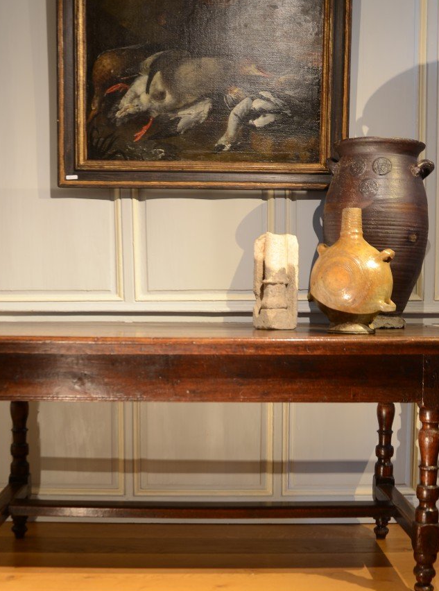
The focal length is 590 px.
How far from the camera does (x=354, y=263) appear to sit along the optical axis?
2314 millimetres

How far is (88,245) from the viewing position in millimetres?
3039

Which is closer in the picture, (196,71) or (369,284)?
(369,284)

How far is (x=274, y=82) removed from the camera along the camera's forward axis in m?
2.98

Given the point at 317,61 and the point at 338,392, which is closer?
the point at 338,392

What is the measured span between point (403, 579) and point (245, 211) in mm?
1838

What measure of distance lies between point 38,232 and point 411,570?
2.37 m

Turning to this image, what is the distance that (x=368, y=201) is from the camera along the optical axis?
263cm

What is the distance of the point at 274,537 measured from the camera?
2910 mm

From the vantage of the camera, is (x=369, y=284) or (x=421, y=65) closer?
(x=369, y=284)

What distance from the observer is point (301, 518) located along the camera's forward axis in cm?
287

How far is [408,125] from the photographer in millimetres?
3047

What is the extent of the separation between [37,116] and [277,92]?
122 cm

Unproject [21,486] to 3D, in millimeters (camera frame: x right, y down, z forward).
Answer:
(-977, 941, 2886)

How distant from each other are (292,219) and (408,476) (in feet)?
4.87

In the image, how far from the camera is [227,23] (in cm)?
295

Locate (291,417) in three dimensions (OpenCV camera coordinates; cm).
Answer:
(38, 64, 310)

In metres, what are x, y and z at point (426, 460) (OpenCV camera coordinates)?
(0.82, 0.65, 2.33)

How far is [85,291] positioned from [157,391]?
0.98 metres

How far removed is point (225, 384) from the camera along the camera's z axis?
2272mm

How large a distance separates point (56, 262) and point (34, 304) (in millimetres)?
241
